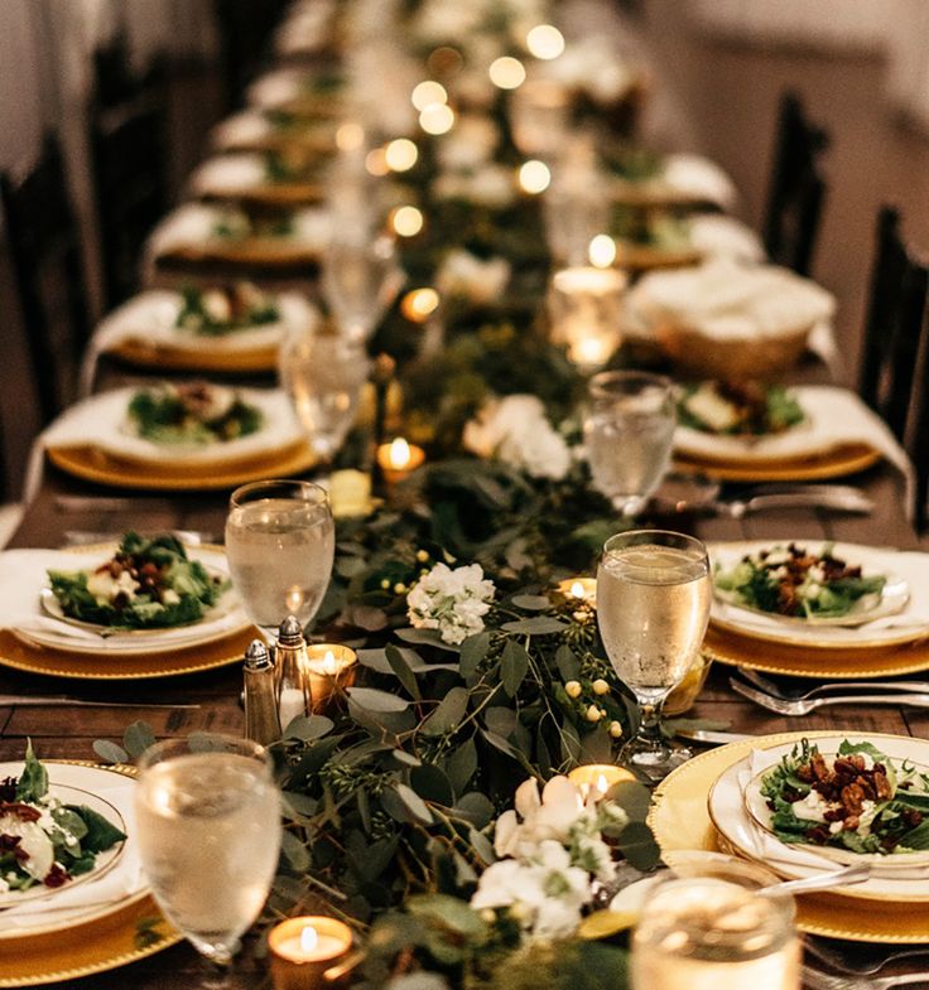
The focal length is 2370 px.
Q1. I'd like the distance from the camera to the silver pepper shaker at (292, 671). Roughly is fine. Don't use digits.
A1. six feet

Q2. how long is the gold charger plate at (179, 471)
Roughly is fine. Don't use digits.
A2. one foot

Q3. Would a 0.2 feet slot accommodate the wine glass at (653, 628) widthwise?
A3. no

